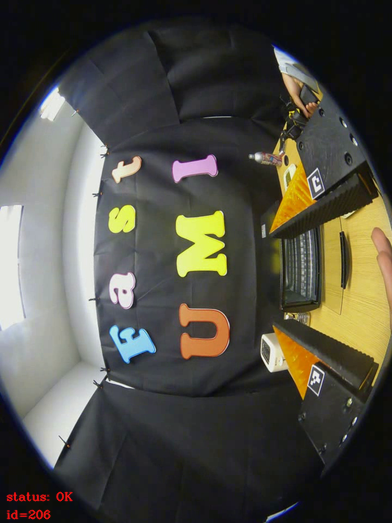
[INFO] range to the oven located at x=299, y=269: 508mm
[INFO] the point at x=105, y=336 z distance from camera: 992mm
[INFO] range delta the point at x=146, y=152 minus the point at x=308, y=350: 837mm
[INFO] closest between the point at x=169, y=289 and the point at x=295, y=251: the point at x=295, y=251
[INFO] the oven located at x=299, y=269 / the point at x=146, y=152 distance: 1122mm
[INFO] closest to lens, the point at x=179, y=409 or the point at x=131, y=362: the point at x=179, y=409
